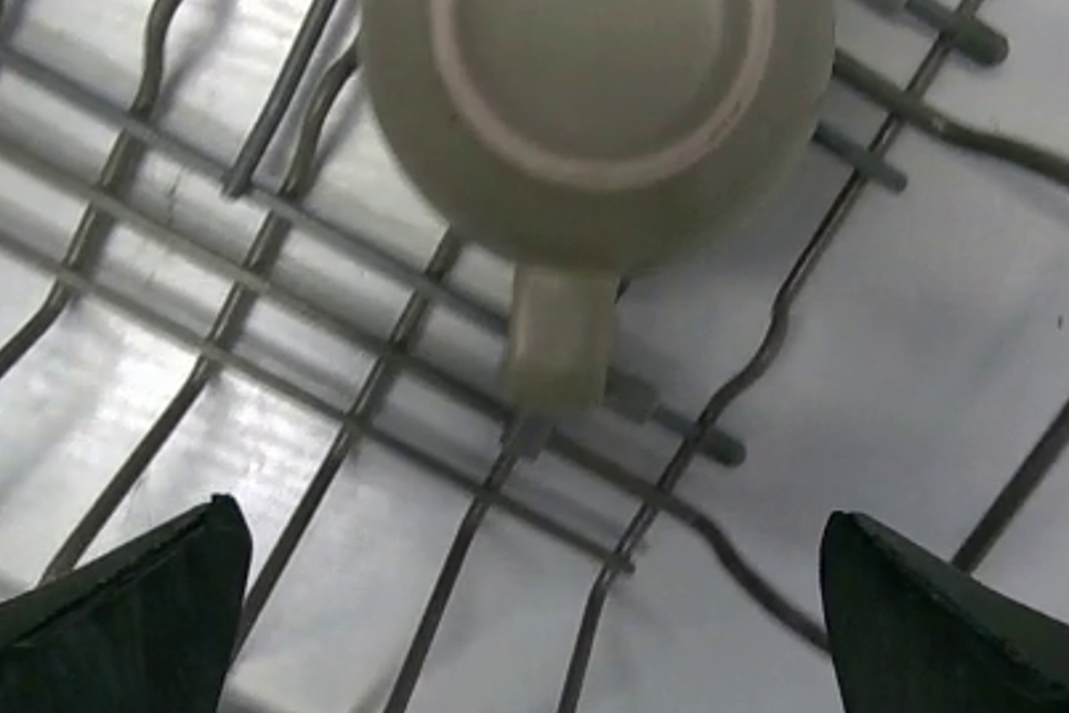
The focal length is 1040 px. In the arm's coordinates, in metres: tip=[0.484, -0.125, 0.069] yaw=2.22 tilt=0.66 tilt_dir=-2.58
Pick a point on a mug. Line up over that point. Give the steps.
Mug: pixel (596, 46)
Where the gripper would land: (528, 438)
Gap right in the image ≈ 0.008 m
Gap up in the image ≈ 0.065 m
Image right, in the arm's axes = (cos(yaw), sin(yaw)) = (cos(2.22), sin(2.22)) = (-0.605, 0.797)
Image up, in the arm's axes = (-sin(yaw), cos(yaw)) = (-0.797, -0.605)
Move = gap right · image right + gap up · image up = 0.008 · (-0.605, 0.797) + 0.065 · (-0.797, -0.605) = (-0.057, -0.033) m
Goal = tip + move = (0.484, -0.125) + (-0.057, -0.033) = (0.427, -0.158) m
Length of the move = √((-0.057)² + (-0.033)²) = 0.066 m
Lined up already (within 0.02 m)? 0.066 ≥ 0.02, so no
